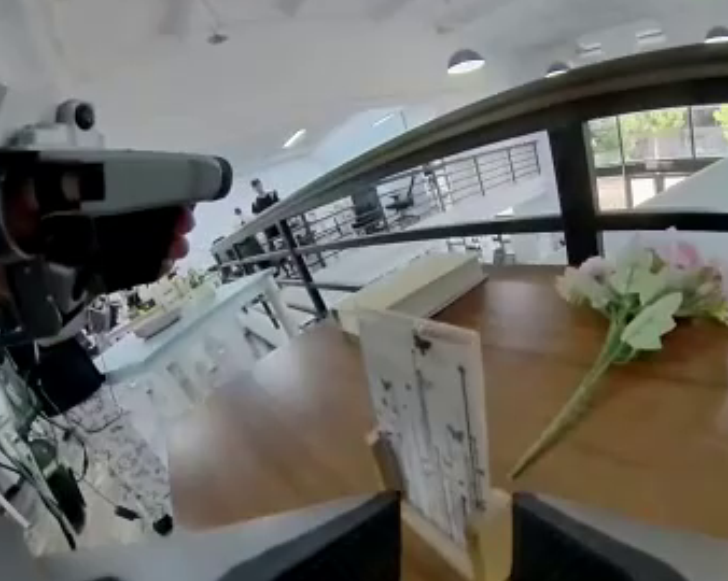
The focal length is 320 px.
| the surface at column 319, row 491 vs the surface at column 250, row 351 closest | surface at column 319, row 491 |
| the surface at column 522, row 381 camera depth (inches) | 10 |
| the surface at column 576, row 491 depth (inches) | 6 |
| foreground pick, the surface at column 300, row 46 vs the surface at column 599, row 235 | surface at column 599, row 235 |
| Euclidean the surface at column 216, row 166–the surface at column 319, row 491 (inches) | 10 |
